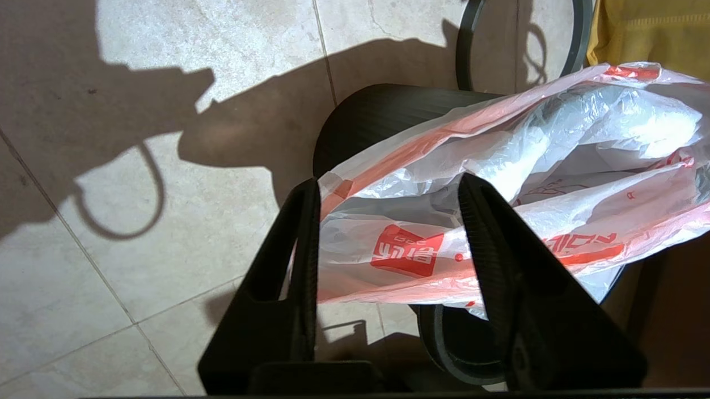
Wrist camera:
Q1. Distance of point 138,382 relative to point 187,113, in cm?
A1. Roughly 34.4 cm.

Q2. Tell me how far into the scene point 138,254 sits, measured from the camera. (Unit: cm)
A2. Roughly 40.8 cm.

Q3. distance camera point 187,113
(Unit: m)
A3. Around 0.380 m.

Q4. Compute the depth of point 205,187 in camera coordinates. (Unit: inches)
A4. It's roughly 16.4 in from the lens.

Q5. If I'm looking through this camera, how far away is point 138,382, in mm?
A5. About 459 mm.

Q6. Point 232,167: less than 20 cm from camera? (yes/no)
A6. No

